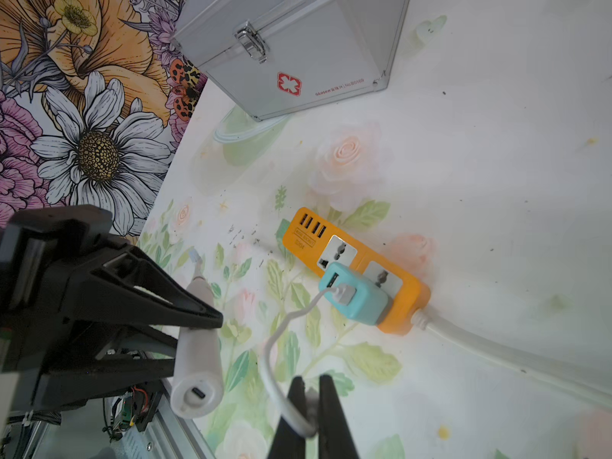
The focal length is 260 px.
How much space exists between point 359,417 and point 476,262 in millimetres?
159

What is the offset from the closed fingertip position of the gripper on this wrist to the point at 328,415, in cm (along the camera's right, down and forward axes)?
(0.4, -0.5, -2.2)

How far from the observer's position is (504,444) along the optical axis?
0.536 ft

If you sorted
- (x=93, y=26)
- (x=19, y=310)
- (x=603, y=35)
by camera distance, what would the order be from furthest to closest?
1. (x=93, y=26)
2. (x=603, y=35)
3. (x=19, y=310)

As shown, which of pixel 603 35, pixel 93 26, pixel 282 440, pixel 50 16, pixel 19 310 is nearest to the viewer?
pixel 282 440

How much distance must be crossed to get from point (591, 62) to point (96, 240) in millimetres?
381

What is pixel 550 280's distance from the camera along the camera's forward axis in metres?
0.177

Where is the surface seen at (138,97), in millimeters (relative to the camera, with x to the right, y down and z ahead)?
(-402, -294, 636)

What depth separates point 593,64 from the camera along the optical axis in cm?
20.5

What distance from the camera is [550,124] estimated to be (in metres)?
0.208

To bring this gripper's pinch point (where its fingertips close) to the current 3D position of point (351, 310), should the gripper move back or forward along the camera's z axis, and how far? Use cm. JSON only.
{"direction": "forward", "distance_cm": 9.0}

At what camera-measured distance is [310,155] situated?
1.206ft

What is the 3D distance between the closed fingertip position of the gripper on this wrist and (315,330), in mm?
187

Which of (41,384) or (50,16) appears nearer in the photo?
(41,384)

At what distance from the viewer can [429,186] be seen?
251 mm

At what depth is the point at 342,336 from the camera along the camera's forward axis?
0.832ft

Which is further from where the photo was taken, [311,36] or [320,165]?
[320,165]

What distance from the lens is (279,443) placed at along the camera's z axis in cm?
6.3

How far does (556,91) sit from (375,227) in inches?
7.10

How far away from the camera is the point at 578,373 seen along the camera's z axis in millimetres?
155

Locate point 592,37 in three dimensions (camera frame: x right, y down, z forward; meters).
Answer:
(0.234, -0.146, 0.211)

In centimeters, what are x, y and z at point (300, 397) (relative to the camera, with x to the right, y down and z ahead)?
(-0.2, 5.0, 7.9)

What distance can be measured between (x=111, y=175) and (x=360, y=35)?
634mm

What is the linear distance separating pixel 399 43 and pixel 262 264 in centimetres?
32.3

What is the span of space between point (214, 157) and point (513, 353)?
0.548 metres

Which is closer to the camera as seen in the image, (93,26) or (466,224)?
(466,224)

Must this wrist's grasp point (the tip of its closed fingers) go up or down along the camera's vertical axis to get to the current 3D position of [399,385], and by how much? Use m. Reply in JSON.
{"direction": "down", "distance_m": 0.069}
